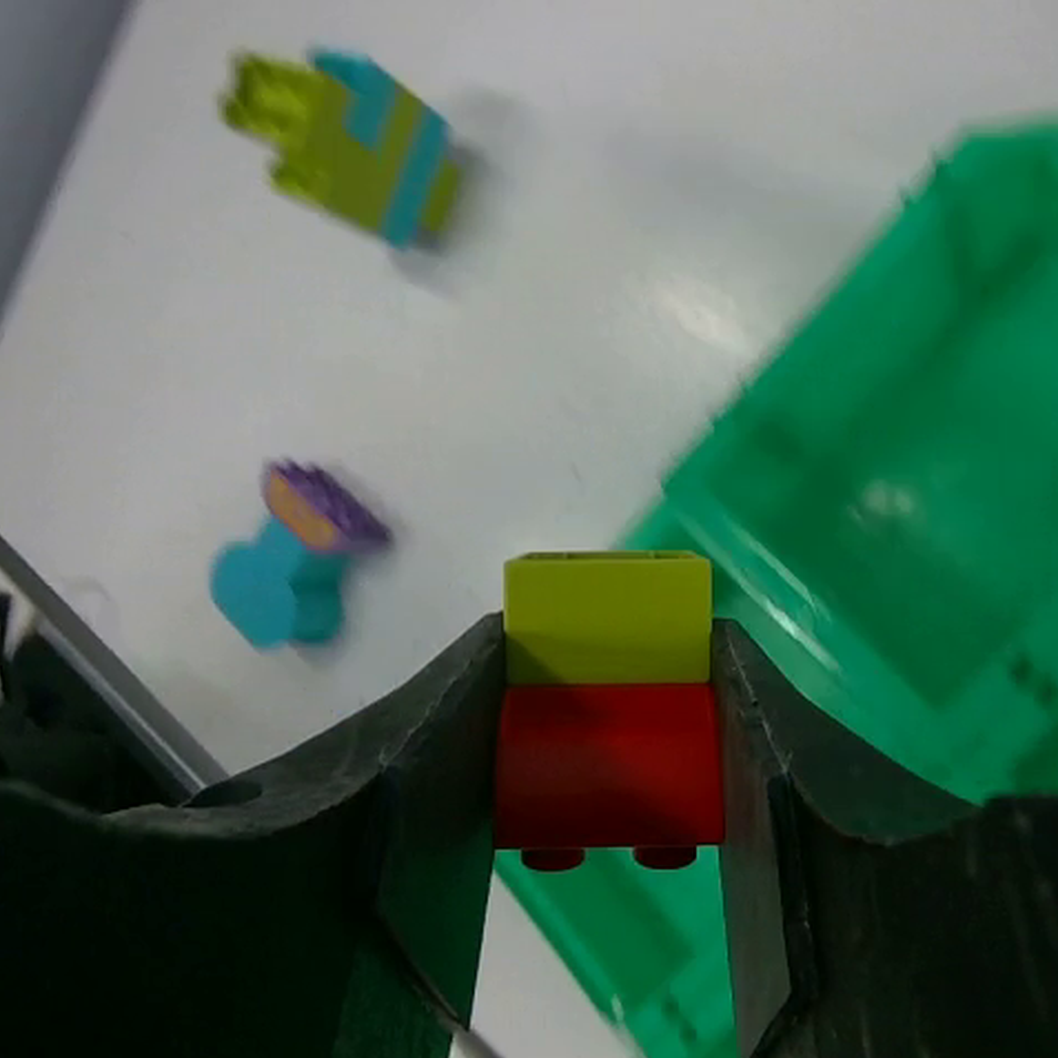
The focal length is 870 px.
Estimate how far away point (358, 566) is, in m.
0.435
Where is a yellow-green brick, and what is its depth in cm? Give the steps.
Pixel: (588, 615)
Endpoints: (504, 618), (710, 618)
Size in pixels = 710 - 504 = 206 px
Real size ≈ 3.1 cm
Distance from the camera = focal length · real size / size in pixels = 870 · 3.1 / 206 = 13.1 cm
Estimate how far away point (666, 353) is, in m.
0.374
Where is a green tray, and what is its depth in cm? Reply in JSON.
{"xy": [1021, 477], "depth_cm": 30.8}
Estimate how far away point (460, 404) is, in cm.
41.7
